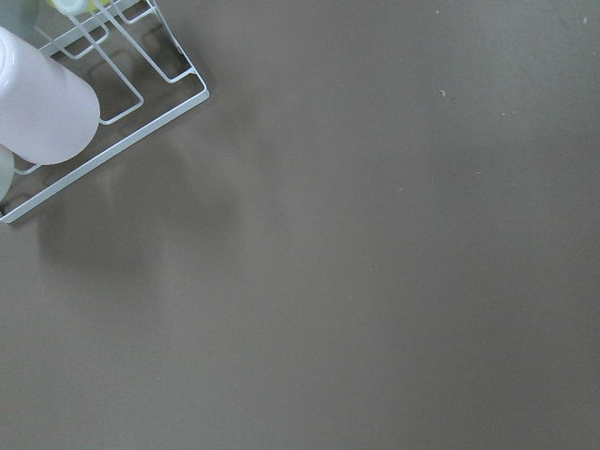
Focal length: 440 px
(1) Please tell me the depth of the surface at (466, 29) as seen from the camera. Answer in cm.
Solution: Depth: 42.8 cm.
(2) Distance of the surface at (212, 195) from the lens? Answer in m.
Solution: Roughly 0.409 m from the viewpoint.
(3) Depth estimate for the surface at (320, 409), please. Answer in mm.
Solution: That's 378 mm.
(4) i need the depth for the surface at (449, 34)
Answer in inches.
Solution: 16.9 in from the camera.
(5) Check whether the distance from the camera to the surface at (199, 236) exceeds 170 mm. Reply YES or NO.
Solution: YES.
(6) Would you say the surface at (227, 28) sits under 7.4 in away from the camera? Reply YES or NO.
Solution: NO.
